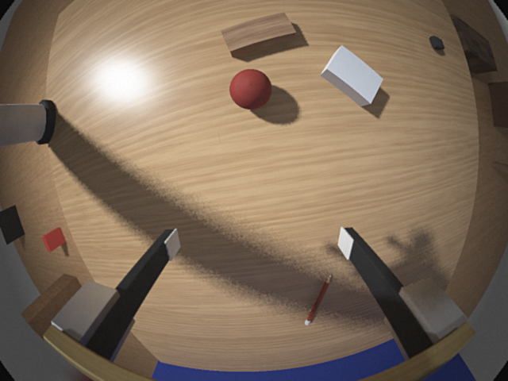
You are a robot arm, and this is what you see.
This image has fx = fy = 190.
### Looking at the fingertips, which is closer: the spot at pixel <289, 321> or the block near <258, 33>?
block near <258, 33>

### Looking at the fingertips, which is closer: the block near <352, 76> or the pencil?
block

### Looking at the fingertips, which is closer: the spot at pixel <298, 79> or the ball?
ball

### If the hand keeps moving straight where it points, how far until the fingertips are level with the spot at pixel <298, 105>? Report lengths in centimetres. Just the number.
12.9

